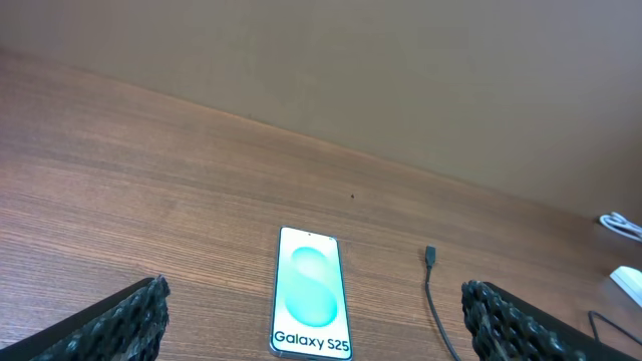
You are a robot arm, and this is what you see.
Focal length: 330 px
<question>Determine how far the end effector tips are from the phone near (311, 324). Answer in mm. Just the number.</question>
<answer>201</answer>
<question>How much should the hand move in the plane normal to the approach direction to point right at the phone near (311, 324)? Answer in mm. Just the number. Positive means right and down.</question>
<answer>-8, 158</answer>
